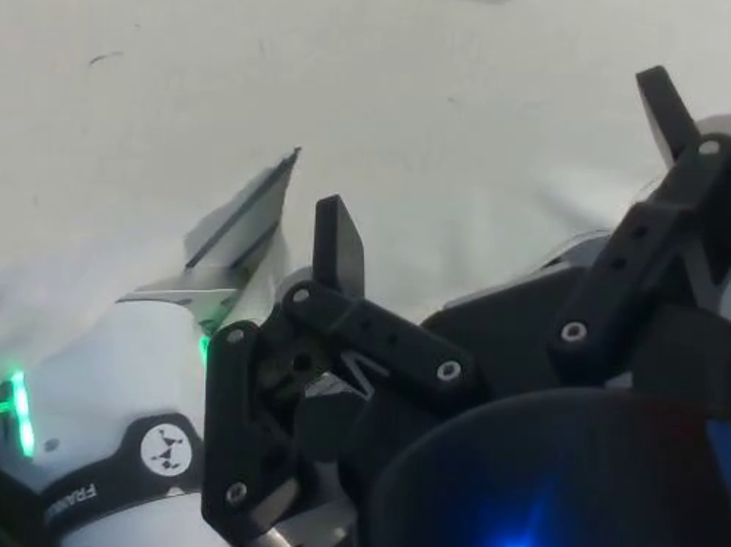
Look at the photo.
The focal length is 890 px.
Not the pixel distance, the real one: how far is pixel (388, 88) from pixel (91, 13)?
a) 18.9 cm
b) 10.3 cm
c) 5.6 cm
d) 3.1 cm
a
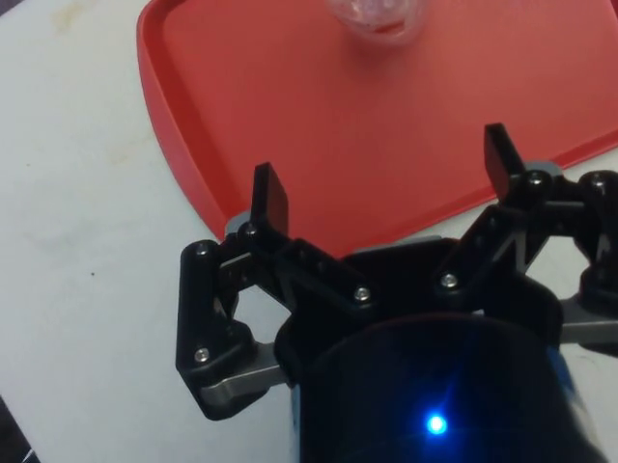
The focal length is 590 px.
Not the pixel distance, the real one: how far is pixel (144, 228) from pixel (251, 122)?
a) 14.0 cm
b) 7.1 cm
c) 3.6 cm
a
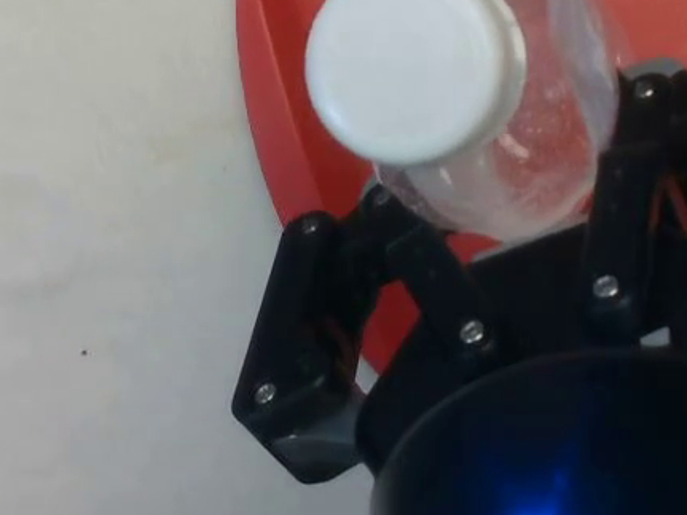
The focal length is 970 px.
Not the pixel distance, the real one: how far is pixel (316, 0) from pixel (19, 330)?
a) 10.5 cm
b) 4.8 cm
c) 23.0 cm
c
